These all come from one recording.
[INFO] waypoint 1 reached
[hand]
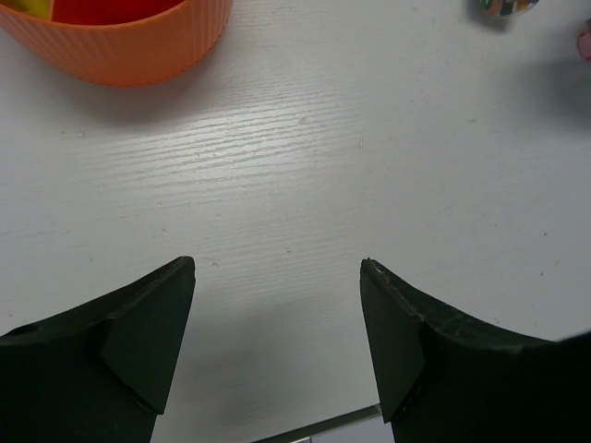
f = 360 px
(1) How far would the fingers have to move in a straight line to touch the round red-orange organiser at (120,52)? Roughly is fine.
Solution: 13 centimetres
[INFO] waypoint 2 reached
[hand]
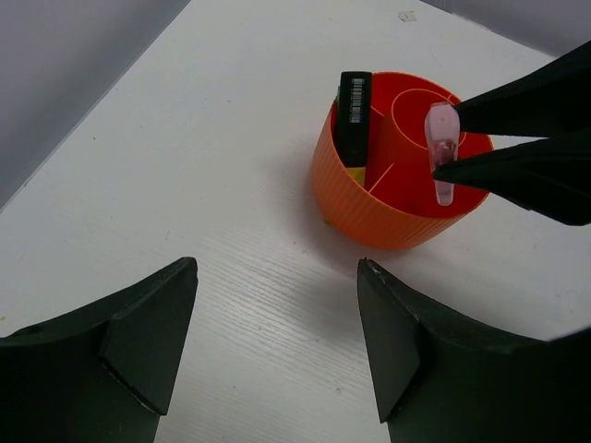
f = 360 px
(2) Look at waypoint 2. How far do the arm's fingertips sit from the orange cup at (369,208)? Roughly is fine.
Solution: 15 centimetres
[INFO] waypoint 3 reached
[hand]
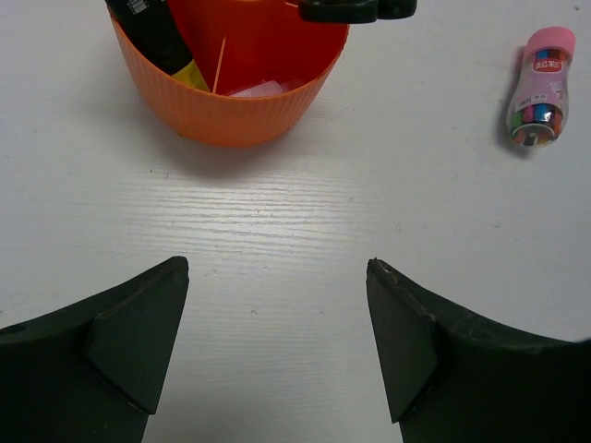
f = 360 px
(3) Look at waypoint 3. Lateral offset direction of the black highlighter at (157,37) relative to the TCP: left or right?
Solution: left
